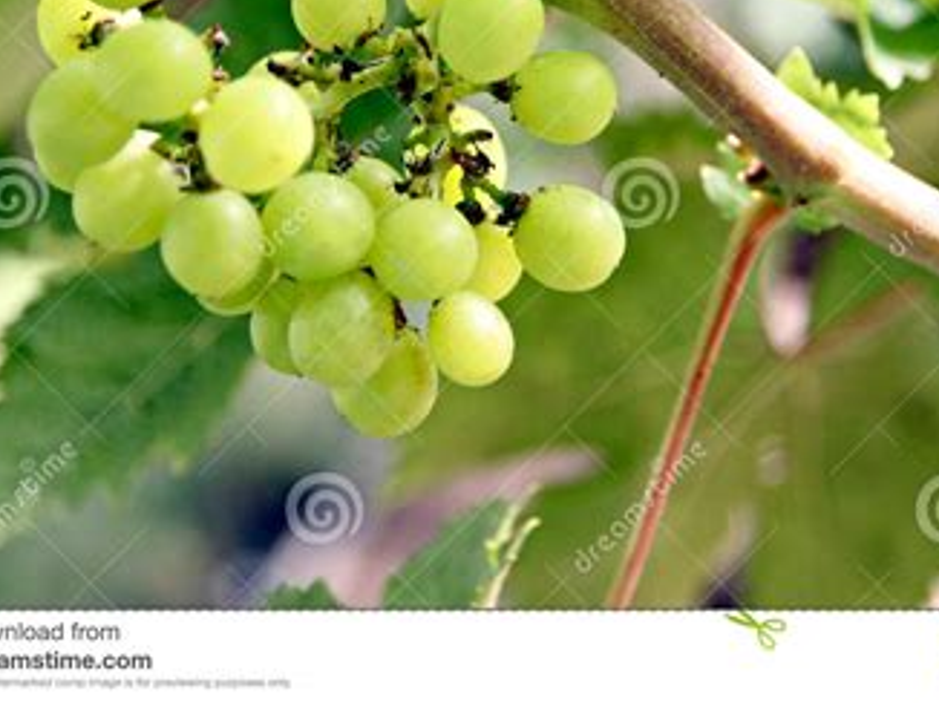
Can you tell how far the large green leaf near 735,442 is from the camera (inches)? -> 23.4
open gripper how much for the green grape near 73,125 (inches)? -> 0.7
Tell me how far into the scene the bunch of green grapes sits, measured from the camera. Answer in inches. -> 15.4
How far is the green grape near 73,125 from where the picture was taken (inches)? -> 15.6
